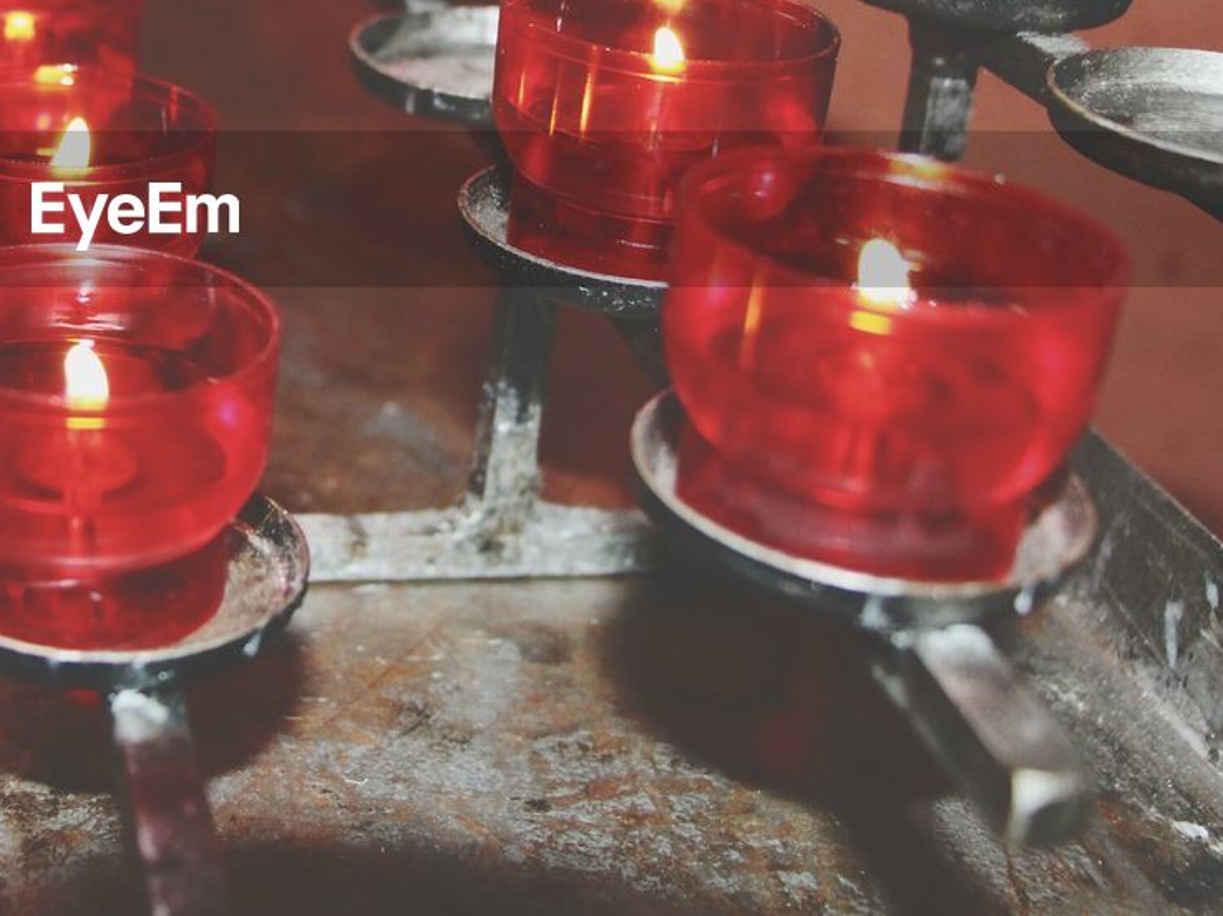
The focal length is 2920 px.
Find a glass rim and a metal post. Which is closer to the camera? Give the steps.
Glass rim: pixel (913, 183), depth ≈ 43.1 cm
Metal post: pixel (511, 414), depth ≈ 56.8 cm
Compare the depths: 43.1 < 56.8
Closer: glass rim
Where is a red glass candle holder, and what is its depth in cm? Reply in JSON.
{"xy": [883, 355], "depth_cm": 38.1}
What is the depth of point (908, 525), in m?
0.395
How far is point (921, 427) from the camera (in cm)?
38.6
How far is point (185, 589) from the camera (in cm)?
42.7
